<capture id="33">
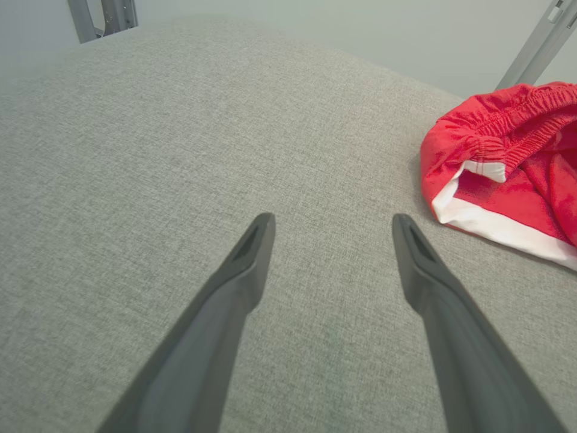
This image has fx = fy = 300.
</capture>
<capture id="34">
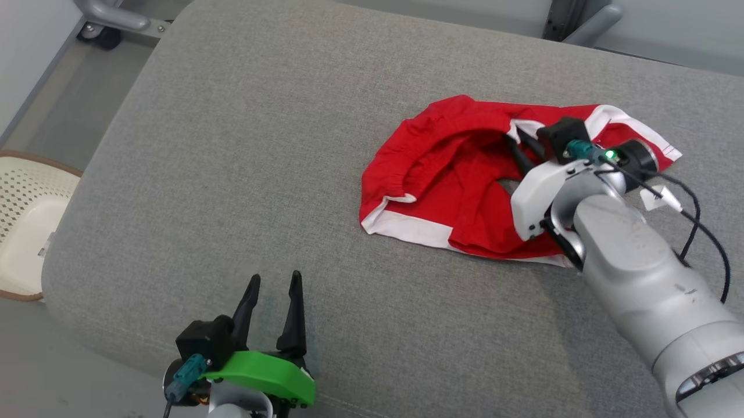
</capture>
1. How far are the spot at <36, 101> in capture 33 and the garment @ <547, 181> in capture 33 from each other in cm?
37.7
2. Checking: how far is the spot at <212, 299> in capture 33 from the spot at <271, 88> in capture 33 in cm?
22.8
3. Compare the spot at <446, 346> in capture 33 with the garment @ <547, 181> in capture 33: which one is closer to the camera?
spot at <446, 346> in capture 33
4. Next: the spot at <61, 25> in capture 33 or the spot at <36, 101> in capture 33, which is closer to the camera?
spot at <36, 101> in capture 33
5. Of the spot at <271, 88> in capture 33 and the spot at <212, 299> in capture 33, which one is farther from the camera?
spot at <271, 88> in capture 33
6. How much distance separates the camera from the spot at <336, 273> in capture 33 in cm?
15.8
